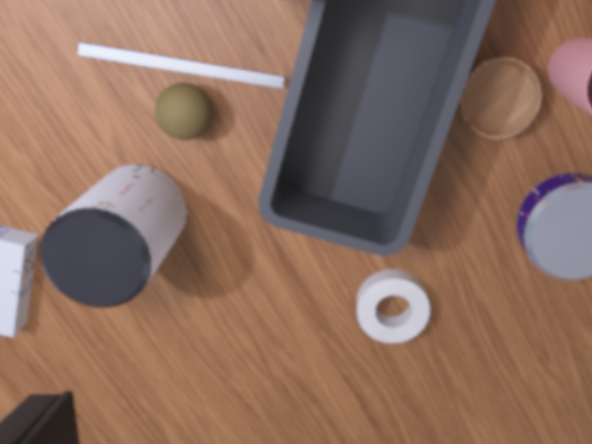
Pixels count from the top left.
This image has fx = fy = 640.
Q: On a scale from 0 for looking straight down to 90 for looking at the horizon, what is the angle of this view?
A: about 22°
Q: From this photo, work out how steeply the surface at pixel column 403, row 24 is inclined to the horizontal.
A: about 0°
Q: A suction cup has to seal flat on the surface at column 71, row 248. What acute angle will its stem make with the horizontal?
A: about 90°
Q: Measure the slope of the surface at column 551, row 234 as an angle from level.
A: about 0°
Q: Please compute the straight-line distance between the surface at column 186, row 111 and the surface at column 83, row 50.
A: about 96 mm
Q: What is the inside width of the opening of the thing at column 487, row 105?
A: about 58 mm
